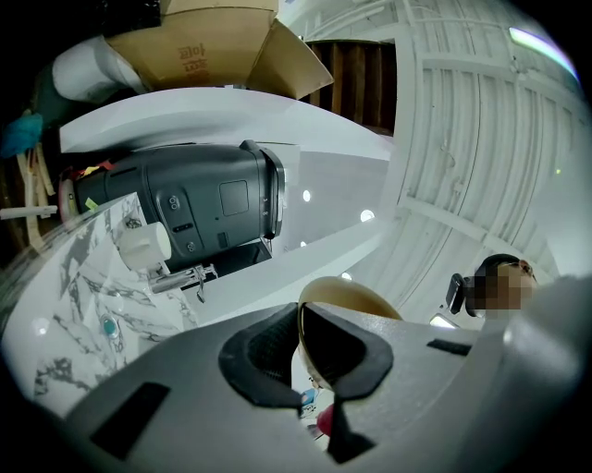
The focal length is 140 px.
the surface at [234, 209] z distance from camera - 23.8 inches
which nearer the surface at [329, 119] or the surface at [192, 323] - the surface at [192, 323]
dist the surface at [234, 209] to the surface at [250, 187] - 4.9 inches
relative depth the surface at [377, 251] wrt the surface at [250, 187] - 55.1 inches
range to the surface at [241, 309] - 21.8 inches
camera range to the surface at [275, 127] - 29.1 inches
